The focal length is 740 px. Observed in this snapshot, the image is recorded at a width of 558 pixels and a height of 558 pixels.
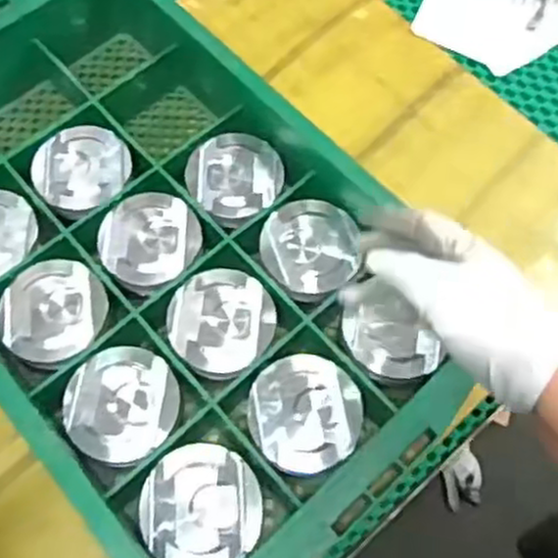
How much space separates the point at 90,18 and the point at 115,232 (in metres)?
0.25

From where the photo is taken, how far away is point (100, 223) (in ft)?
2.02

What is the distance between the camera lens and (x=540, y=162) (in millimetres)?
731

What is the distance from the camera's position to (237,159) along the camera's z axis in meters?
0.64

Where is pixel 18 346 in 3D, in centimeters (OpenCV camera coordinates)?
(-20.0, 5.1, 57.1)

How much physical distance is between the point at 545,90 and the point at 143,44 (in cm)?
43.1

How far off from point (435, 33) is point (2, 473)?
61.0 centimetres

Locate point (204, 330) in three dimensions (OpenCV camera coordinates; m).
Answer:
(-0.058, 0.039, 0.585)

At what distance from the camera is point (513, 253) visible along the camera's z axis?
2.287 ft

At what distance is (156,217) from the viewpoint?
2.027 ft

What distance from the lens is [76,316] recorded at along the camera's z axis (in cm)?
58.6

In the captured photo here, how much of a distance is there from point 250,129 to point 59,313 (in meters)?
0.23

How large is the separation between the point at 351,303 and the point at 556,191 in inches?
12.99

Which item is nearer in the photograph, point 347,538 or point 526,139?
point 347,538

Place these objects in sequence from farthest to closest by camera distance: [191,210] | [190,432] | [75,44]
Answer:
1. [75,44]
2. [191,210]
3. [190,432]

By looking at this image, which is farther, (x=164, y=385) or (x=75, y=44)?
(x=75, y=44)

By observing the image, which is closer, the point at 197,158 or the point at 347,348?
the point at 347,348

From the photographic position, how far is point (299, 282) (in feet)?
2.01

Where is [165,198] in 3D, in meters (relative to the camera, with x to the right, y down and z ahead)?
(-0.096, -0.069, 0.627)

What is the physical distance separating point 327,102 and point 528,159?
0.21m

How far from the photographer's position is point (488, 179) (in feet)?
2.41

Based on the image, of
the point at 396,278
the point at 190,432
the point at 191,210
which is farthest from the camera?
the point at 191,210

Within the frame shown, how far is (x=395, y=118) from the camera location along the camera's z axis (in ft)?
2.48
